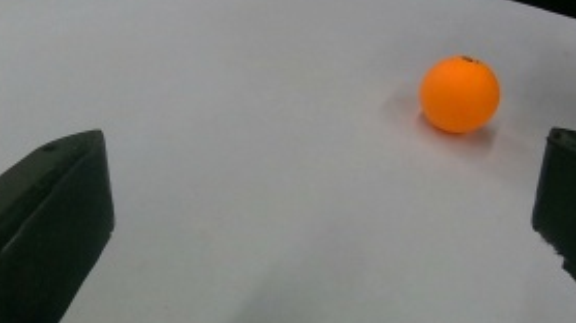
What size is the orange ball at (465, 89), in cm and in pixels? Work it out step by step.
Actual span ≈ 3.8 cm
Endpoints: (432, 123), (487, 67)
Span in pixels = sqrt((487 - 432)^2 + (123 - 67)^2) = 78 px
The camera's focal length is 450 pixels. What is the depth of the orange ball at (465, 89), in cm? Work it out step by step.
Distance = focal length * actual span / span in pixels = 450 * 3.8 / 78 = 21.9 cm
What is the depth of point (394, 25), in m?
0.351
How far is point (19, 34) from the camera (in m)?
0.283
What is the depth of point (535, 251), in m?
0.186
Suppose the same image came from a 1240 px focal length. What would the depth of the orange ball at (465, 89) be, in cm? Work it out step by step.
Distance = focal length * actual span / span in pixels = 1240 * 3.8 / 78 = 60.4 cm
